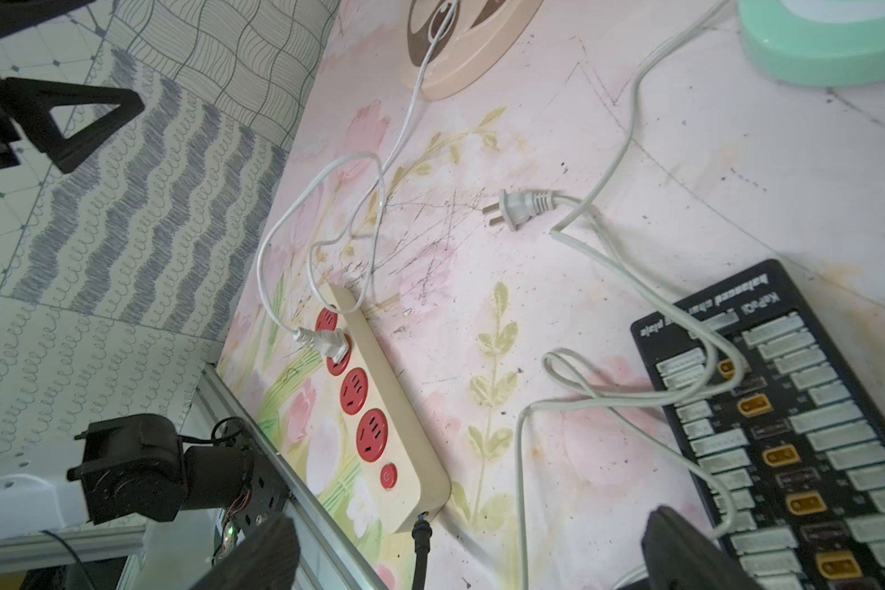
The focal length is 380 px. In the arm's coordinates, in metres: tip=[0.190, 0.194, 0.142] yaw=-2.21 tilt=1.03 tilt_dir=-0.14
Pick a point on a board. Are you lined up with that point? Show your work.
Board: pixel (841, 451)
Spot straight below the gripper: (632, 507)
Gap right in the picture ≈ 0.083 m
Gap up in the picture ≈ 0.022 m
Picture right, in the arm's axes = (cos(yaw), sin(yaw)) = (cos(-2.21), sin(-2.21)) = (-0.597, -0.803)
Picture up, in the arm's axes = (-sin(yaw), cos(yaw)) = (0.803, -0.597)
Move = gap right * picture right + gap up * picture up = 0.083 * (-0.597, -0.803) + 0.022 * (0.803, -0.597) = (-0.032, -0.080) m
Goal = tip + move = (0.190, 0.194) + (-0.032, -0.080) = (0.158, 0.114) m
Length of the move = sqrt((-0.032)^2 + (-0.080)^2) = 0.086 m
Lined up (within 0.02 m)? 0.086 >= 0.02, so no
